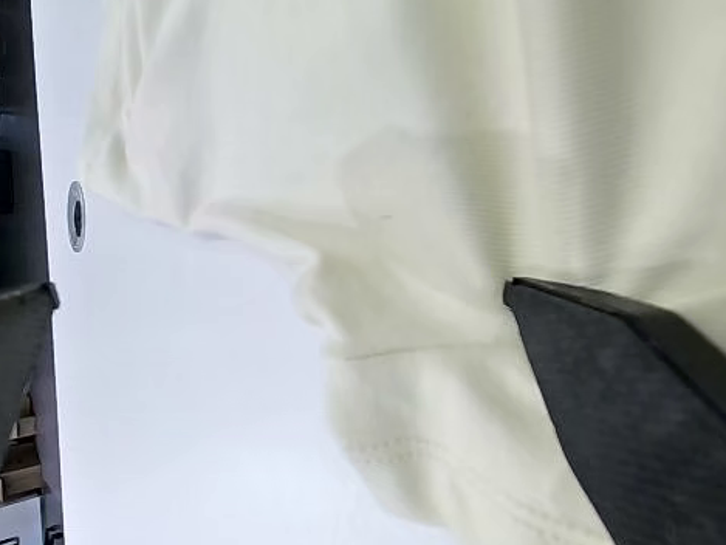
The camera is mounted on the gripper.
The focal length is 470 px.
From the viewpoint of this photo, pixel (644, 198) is 3.6 inches away.
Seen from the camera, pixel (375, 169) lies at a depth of 4.9 inches.
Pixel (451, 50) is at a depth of 3.9 inches.
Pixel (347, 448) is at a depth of 4.7 inches.
